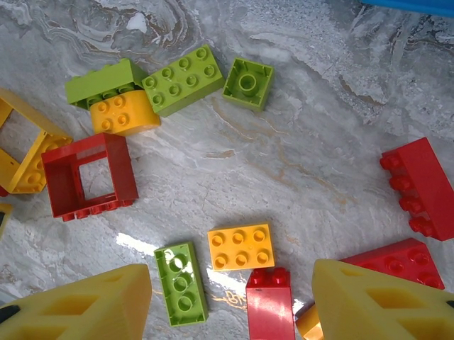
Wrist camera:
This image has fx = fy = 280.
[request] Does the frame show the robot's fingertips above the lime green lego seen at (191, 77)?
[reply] No
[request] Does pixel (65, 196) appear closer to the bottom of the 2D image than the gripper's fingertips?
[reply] No
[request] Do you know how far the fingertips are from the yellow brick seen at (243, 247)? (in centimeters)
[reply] 11.7 centimeters
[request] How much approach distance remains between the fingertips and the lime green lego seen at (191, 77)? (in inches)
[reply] 6.3 inches
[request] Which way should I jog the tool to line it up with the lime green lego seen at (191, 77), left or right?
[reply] Left
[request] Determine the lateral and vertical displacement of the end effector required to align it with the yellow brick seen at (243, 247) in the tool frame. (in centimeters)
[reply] Right by 1.1 centimeters / down by 6.9 centimeters
